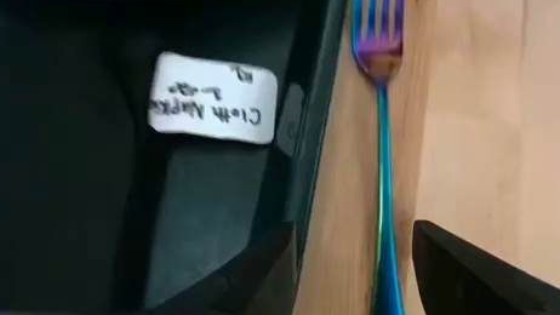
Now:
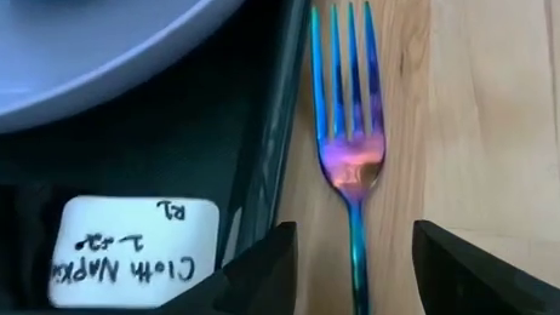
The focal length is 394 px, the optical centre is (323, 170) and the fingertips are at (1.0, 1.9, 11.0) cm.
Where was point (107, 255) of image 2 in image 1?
[194, 99]
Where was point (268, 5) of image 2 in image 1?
out of view
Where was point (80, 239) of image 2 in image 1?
[172, 85]
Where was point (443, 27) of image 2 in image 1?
out of view
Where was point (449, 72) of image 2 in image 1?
[451, 3]
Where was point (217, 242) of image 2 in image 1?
[276, 103]
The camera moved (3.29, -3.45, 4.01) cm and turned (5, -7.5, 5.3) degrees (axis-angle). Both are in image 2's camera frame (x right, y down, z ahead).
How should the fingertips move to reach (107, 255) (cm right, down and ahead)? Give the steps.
Match in image 1: (194, 99)
Lens distortion: small
Corrected for the turn = (194, 99) rotated by (-5, 7.5, -5.3) degrees = (246, 145)
Parallax in x = 246 - 107 = 139 px
Pixels from centre = 246 - 323 = -77 px
Depth = (focal length * move right - pixels from centre * move ahead) / parallax = (394 * 3.29 - (-77) * 4.01) / 139 = (1296.26 - (-308.77)) / 139 = 1605.03 / 139 = 11.5 cm
Right of the camera = (x - centre x) * depth / focal length = (107 - 323) * 11.5 / 394 = -6.3 cm
Down from the camera = (y - centre y) * depth / focal length = (255 - 170) * 11.5 / 394 = 2.5 cm
From the fingertips = (right, down, depth) - fingertips = (-6.3, 2.5, 11.5) - (1.0, 1.9, 11.0) = (-7.3, 0.6, 0.5) cm
Would the fingertips close on that exact spot? no
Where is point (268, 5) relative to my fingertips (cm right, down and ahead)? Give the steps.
Match in image 1: out of view, so can't triangulate
Estimated depth ~ 16.1 cm
Right of the camera = (x - centre x) * depth / focal length = (268 - 323) * 16.1 / 394 = -2.2 cm
Down from the camera = (y - centre y) * depth / focal length = (5 - 170) * 16.1 / 394 = -6.7 cm
From the fingertips = (right, down, depth) - fingertips = (-2.2, -6.7, 16.1) - (1.0, 1.9, 11.0) = (-3.2, -8.6, 5.1) cm
Would the fingertips close on that exact spot? no
